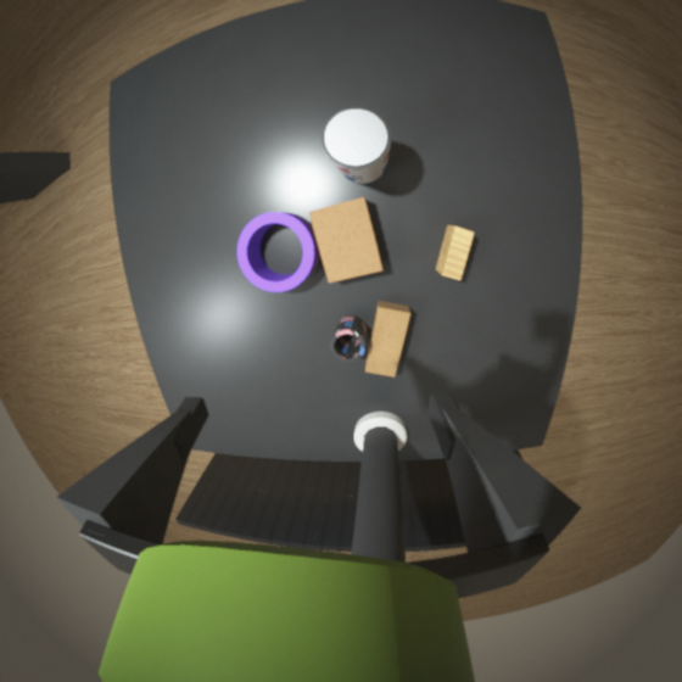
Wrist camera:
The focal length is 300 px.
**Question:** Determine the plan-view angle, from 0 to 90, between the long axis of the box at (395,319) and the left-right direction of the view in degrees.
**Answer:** 82

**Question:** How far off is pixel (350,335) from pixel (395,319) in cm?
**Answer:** 8

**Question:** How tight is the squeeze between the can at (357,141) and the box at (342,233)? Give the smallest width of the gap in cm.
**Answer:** 2

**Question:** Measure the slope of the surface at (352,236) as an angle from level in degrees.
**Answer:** 0

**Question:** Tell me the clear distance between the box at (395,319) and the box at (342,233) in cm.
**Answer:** 5

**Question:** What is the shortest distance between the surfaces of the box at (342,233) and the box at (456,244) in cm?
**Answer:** 7

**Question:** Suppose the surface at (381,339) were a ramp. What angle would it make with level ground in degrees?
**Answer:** 0

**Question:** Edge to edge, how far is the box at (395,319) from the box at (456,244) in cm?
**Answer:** 7

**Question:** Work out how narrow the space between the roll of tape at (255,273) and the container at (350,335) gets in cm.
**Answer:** 8

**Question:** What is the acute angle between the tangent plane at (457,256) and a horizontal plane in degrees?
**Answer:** 0

